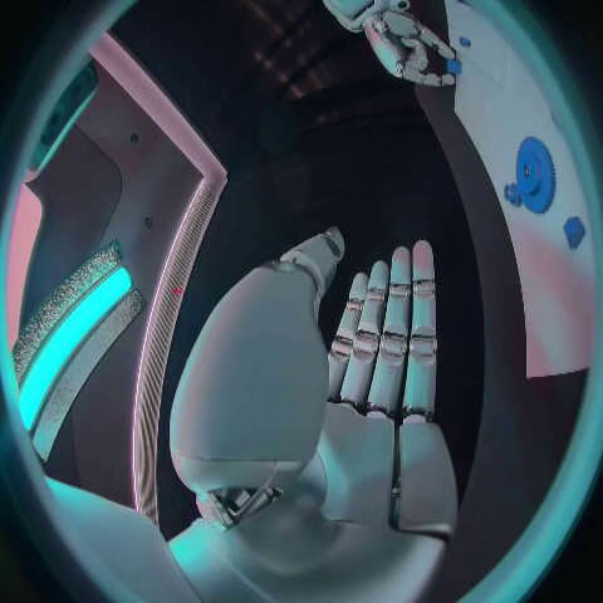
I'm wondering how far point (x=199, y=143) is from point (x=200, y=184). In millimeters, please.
The actual distance between point (x=200, y=184) and point (x=199, y=143) is close to 343 mm.
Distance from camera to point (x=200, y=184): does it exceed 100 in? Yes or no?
No
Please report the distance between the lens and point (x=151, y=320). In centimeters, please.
The camera sees point (x=151, y=320) at a depth of 104.9 cm.
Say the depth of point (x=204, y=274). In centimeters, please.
The camera sees point (x=204, y=274) at a depth of 118.7 cm.
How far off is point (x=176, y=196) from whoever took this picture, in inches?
The distance from the camera to point (x=176, y=196) is 45.3 in.
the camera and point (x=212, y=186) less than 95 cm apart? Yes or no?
No
